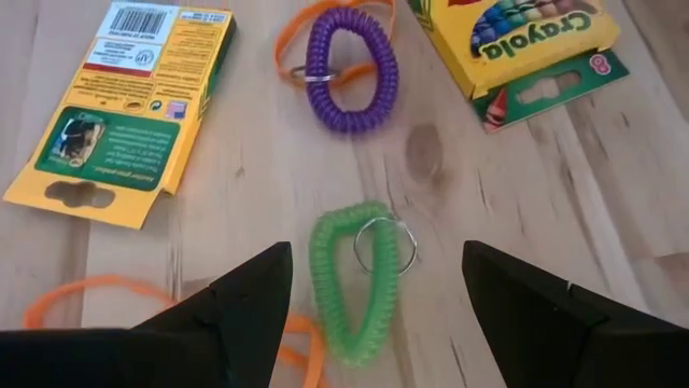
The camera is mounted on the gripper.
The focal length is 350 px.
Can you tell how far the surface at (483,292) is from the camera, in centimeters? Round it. 9 centimeters
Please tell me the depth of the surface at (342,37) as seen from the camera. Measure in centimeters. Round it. 17 centimeters
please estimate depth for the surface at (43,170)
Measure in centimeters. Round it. 16 centimeters
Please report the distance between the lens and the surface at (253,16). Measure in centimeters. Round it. 19 centimeters
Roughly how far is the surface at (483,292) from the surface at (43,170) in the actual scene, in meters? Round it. 0.19 meters
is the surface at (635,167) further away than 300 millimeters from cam no
